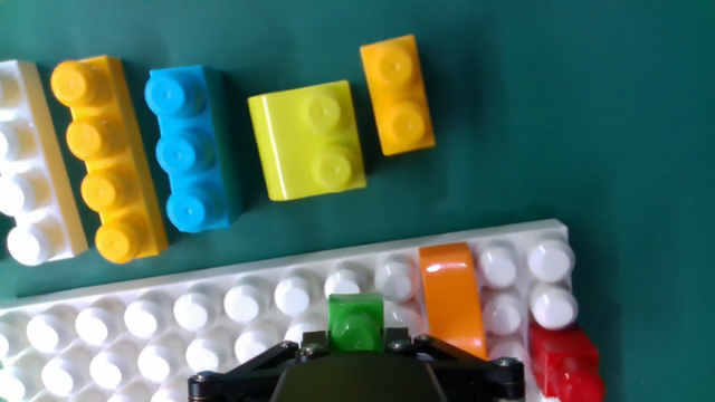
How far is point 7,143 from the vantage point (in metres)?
0.30

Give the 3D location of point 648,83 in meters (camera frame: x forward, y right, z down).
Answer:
(0.325, 0.184, -0.080)

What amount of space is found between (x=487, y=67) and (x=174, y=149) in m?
0.20

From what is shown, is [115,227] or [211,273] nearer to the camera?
[115,227]

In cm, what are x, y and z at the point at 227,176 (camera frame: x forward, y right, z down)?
(31.3, -8.3, -1.9)

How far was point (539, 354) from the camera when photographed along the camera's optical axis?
0.32 m

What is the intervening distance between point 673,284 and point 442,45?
0.757 feet

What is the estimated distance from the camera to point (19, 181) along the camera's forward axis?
307 millimetres

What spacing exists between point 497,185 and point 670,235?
0.12 m

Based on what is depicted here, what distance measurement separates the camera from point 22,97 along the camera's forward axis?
312 mm

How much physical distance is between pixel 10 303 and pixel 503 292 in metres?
0.33

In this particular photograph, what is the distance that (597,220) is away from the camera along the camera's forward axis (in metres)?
0.34

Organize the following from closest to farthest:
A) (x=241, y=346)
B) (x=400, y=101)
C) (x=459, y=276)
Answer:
(x=400, y=101) < (x=459, y=276) < (x=241, y=346)

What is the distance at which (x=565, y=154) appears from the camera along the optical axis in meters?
0.34

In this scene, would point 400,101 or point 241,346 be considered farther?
point 241,346

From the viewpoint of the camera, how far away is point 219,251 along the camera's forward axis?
35.3 centimetres

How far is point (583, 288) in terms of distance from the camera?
35.6 centimetres

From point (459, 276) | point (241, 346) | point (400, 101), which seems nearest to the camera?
point (400, 101)

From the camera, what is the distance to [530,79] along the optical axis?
12.84 inches

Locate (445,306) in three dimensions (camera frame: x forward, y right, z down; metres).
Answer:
(0.309, 0.051, 0.060)

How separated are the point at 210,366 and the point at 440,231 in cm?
17.6

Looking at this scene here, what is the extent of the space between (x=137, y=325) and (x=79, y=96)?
14.5 cm

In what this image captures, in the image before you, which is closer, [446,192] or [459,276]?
[459,276]
